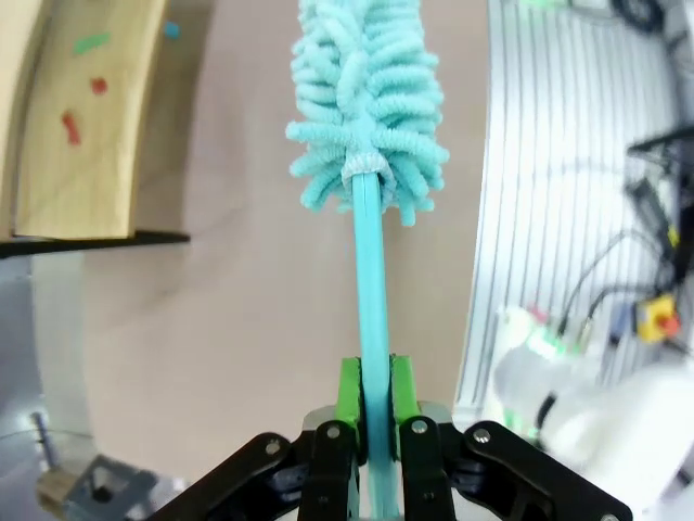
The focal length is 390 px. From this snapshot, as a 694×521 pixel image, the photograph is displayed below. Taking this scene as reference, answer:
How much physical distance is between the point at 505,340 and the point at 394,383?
23.38 inches

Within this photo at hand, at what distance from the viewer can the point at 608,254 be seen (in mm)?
640

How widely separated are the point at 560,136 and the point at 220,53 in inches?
23.36

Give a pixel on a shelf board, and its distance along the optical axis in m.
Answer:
(87, 141), 0.354 m

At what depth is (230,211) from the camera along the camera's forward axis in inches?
20.37

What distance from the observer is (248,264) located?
0.523 meters

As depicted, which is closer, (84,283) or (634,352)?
(84,283)

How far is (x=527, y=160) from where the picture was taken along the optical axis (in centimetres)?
63.5

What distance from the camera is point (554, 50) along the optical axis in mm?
610

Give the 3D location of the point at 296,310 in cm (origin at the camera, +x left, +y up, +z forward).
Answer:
(7.4, -5.9, 52.7)

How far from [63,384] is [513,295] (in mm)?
1990

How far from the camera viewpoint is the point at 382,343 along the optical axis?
12.9 centimetres

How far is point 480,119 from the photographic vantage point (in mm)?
494

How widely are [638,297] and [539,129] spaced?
386 mm

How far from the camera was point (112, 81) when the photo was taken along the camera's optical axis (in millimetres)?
346

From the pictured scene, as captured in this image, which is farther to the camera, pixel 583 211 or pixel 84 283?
pixel 583 211

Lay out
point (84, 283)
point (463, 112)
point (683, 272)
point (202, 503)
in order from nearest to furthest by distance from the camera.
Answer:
1. point (202, 503)
2. point (463, 112)
3. point (84, 283)
4. point (683, 272)

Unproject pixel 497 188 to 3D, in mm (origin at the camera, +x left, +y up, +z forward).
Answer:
(-253, 137, 643)
